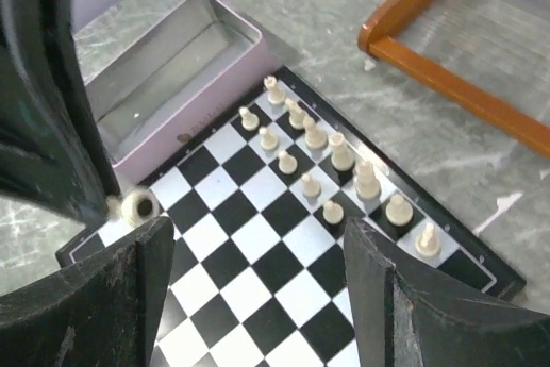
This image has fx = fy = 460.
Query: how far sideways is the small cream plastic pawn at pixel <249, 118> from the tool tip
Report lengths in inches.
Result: For the small cream plastic pawn at pixel <249, 118>: 0.7 inches left.
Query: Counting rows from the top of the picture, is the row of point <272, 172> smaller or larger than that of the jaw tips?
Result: The row number is smaller for point <272, 172>.
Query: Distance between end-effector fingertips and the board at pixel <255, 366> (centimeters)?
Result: About 22.4 centimeters straight-line.
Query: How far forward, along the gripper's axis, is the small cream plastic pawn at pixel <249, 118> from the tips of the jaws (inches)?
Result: I'd say 9.0 inches.
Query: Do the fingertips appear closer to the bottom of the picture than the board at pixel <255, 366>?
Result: No.
